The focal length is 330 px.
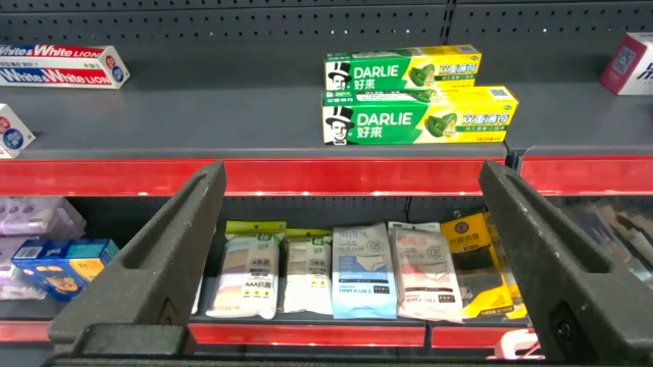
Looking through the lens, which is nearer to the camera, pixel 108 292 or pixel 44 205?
pixel 108 292

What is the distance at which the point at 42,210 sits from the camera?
72.0 centimetres

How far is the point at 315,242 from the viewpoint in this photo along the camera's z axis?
746 mm

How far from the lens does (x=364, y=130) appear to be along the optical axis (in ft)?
1.062

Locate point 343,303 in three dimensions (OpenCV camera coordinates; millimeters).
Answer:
(33, 223, 634)

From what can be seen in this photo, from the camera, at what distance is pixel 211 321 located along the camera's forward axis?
64.2 centimetres

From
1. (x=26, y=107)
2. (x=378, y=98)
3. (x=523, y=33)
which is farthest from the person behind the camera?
(x=523, y=33)

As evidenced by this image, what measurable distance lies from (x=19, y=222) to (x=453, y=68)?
0.877 meters

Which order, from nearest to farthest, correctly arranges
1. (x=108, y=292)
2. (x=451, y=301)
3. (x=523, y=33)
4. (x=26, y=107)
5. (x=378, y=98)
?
(x=108, y=292), (x=378, y=98), (x=26, y=107), (x=523, y=33), (x=451, y=301)

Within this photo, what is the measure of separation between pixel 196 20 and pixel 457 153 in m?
0.461

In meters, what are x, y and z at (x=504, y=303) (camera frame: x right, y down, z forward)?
(0.349, 0.231, 0.654)

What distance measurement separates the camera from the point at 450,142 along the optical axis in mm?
336

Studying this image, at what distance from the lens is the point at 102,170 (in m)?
0.342

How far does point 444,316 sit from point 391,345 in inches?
4.57

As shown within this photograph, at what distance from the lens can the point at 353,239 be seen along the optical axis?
2.400 feet

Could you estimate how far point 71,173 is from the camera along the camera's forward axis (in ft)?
1.130

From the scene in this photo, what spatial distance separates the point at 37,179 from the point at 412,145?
1.278 ft

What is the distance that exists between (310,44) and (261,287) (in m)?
0.465

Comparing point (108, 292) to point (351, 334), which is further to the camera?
point (351, 334)

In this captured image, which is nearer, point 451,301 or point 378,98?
point 378,98

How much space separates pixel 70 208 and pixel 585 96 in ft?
3.231

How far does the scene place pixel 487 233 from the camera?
2.438 ft

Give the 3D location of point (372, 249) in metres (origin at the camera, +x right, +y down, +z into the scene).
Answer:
(0.100, 0.136, 0.710)
